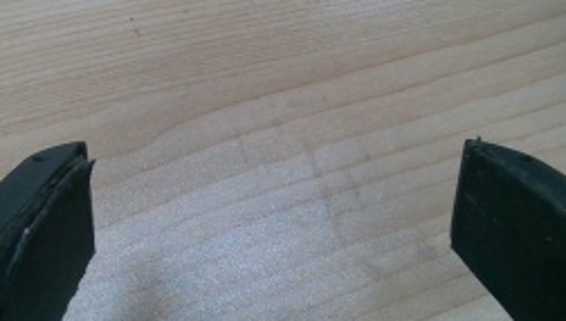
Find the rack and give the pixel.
Not in frame
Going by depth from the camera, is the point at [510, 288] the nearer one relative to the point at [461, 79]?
Yes
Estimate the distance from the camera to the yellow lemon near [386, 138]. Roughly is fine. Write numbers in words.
Not in view
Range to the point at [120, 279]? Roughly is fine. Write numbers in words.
Thirteen centimetres
